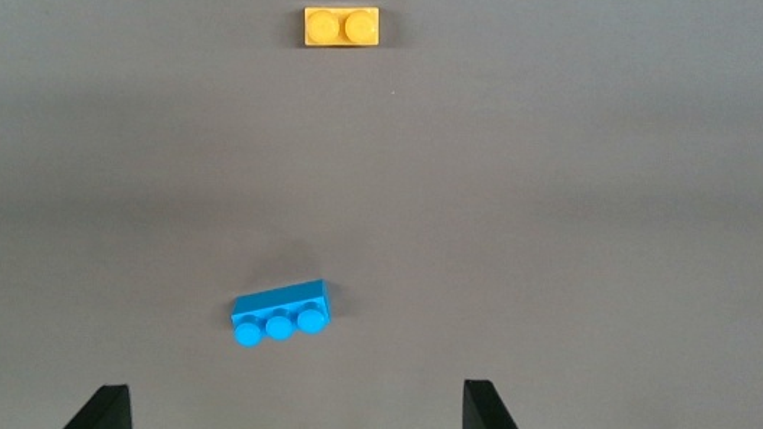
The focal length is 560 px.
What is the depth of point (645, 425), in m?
0.661
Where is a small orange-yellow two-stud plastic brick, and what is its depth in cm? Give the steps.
Position in the image: (328, 26)
Opposite edges: (305, 26), (377, 26)
Span in pixels = 377 - 305 = 72 px
Physical span ~ 6.0 cm
Distance from the camera = focal length * physical span / span in pixels = 560 * 6.0 / 72 = 46.7 cm
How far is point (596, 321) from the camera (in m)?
0.614
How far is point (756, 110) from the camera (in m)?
0.541
